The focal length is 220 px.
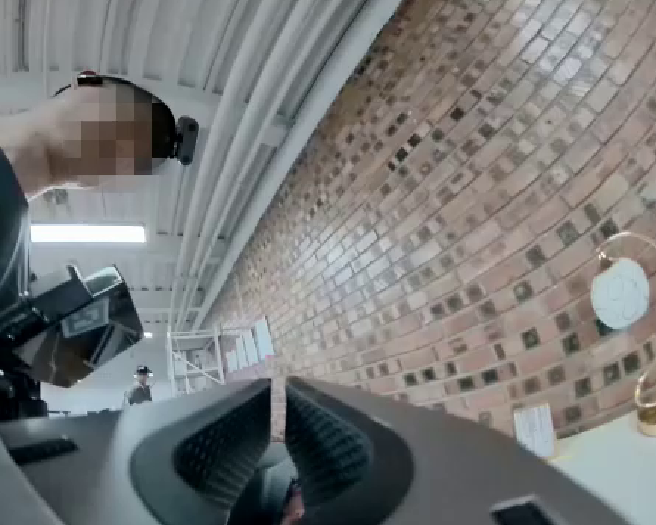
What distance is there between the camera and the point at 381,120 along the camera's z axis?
0.867 m

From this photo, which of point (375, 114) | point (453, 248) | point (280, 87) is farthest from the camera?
point (280, 87)

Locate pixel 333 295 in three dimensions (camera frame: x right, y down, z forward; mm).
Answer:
(30, 154, 1045)

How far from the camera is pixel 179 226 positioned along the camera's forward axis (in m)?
2.067

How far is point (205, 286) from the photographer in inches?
123.91

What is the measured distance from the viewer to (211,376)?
2.068 m

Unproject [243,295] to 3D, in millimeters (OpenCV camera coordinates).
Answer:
(-730, 296, 1849)

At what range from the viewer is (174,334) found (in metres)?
2.045

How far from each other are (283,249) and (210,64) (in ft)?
4.458

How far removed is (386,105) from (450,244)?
0.624 metres

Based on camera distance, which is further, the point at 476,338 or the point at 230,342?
the point at 230,342

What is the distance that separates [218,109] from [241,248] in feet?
4.002

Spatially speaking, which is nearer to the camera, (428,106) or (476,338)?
(476,338)

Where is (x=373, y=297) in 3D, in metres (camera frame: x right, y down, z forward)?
(0.180, 0.134, 0.882)

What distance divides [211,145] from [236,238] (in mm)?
1028

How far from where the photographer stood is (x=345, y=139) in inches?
40.28

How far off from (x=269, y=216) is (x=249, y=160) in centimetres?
42.3

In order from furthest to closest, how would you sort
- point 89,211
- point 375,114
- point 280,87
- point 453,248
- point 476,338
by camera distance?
point 89,211 > point 280,87 > point 375,114 > point 453,248 > point 476,338

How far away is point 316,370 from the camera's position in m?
1.094

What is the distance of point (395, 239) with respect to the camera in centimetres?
82.5

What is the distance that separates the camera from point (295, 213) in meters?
1.315

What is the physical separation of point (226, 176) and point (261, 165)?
21.44 inches

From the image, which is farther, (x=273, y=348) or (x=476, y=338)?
(x=273, y=348)
